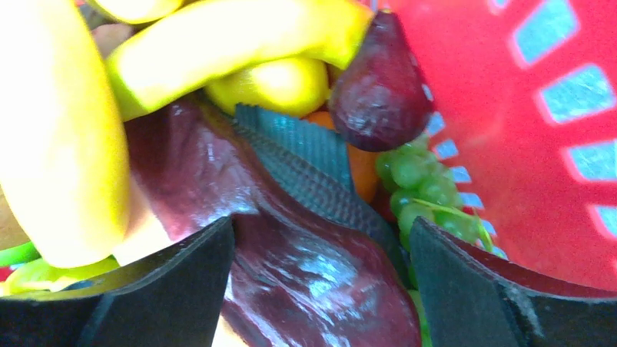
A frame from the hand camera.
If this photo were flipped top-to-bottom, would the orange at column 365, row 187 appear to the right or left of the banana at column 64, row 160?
right
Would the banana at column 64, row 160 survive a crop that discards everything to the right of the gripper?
yes
